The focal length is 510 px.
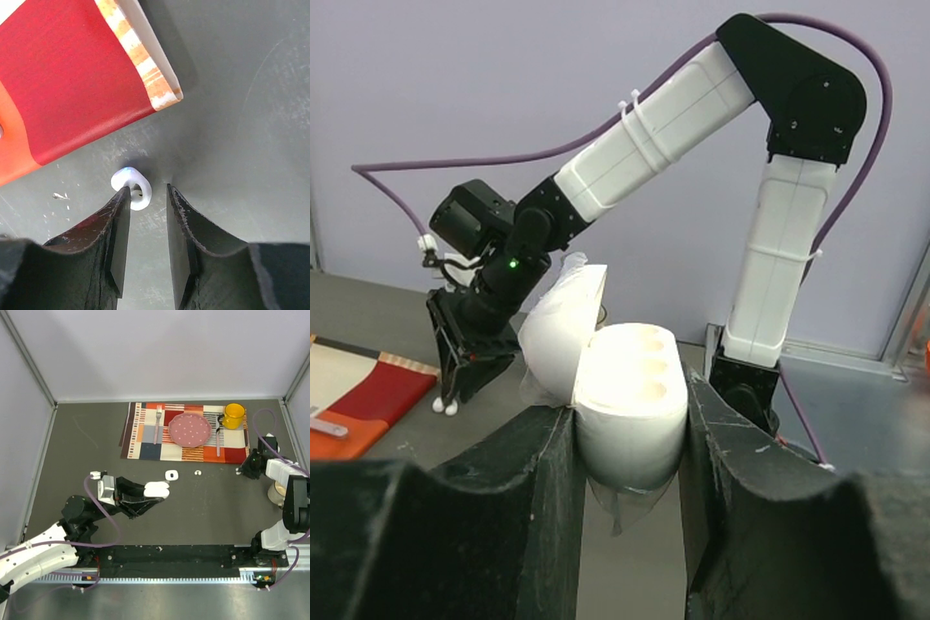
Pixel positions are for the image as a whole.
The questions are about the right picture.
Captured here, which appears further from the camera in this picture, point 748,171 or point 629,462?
point 748,171

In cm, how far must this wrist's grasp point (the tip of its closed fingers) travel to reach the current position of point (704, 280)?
67.9

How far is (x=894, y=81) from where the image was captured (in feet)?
2.10

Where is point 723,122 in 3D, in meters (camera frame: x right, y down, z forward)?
(0.084, -0.151, 0.404)

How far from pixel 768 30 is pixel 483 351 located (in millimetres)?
395

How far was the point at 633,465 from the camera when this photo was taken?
10.5 centimetres

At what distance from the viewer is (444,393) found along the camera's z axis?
0.58m

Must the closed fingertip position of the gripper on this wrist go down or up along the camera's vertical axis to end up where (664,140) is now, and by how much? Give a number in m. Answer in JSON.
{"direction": "up", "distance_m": 0.160}

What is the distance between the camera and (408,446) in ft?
1.76

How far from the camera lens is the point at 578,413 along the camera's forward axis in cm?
10.8

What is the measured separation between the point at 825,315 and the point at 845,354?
0.236ft

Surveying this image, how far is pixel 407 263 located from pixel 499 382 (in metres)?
0.38

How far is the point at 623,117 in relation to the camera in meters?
0.42

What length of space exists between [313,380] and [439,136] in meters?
0.41

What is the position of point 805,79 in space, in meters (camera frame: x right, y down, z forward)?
(0.133, -0.166, 0.358)

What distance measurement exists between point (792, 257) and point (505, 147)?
0.52m

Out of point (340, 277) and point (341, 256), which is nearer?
point (340, 277)

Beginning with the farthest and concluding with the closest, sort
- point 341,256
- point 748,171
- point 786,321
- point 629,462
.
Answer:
point 341,256, point 748,171, point 786,321, point 629,462

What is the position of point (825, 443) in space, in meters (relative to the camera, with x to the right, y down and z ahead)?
(0.253, 0.164, 0.613)

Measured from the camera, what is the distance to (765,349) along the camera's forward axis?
0.47 m

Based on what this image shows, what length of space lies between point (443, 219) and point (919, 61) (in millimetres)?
611

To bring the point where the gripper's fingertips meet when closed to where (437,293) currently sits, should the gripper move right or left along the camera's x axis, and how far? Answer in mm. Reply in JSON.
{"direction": "left", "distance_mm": 205}

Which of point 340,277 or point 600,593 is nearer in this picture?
point 600,593

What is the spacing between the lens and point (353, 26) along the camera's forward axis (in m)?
0.74

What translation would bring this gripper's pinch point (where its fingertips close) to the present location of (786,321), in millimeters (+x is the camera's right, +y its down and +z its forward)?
(147, -8, 306)

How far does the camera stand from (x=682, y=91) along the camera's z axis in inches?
15.61

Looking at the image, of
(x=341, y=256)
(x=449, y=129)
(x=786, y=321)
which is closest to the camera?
(x=786, y=321)
